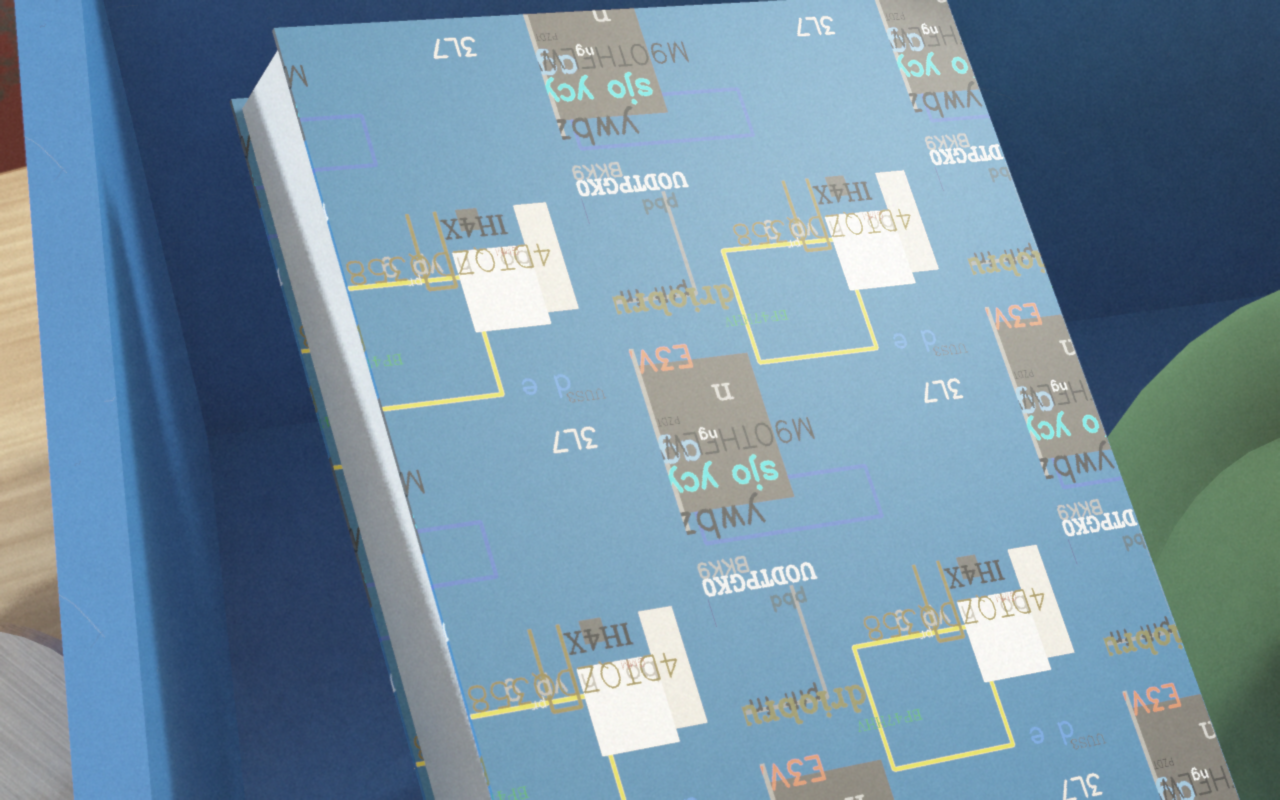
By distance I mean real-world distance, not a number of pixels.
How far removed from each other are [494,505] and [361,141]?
66 millimetres

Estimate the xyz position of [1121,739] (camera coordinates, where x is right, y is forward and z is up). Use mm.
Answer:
(82, 504, -58)

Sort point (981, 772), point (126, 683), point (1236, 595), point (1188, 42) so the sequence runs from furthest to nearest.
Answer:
point (1188, 42), point (1236, 595), point (981, 772), point (126, 683)

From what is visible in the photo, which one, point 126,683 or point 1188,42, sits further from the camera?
point 1188,42

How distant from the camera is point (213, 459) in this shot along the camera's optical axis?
706 millimetres

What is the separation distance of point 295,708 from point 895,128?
0.22 m

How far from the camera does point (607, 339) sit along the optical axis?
0.49 meters

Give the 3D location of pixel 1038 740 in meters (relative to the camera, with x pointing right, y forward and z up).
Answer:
(0.067, 0.496, -0.057)

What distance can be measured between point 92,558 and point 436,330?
6.8cm

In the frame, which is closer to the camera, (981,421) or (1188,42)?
(981,421)

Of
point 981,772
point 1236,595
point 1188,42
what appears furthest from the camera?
point 1188,42

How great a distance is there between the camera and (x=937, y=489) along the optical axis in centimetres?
50.9

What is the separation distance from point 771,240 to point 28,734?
8.67 inches

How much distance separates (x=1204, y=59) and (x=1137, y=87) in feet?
0.05

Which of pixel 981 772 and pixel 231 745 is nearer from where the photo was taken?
pixel 981 772

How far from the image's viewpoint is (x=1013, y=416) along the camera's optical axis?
523mm

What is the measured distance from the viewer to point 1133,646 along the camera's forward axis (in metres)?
0.51

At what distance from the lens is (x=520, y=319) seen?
488mm

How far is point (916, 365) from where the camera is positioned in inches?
20.41

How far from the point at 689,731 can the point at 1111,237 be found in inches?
10.41

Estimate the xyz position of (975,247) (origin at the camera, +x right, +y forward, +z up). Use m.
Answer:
(0.061, 0.535, 0.028)

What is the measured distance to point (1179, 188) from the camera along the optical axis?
0.68 metres

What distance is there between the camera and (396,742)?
0.67 meters
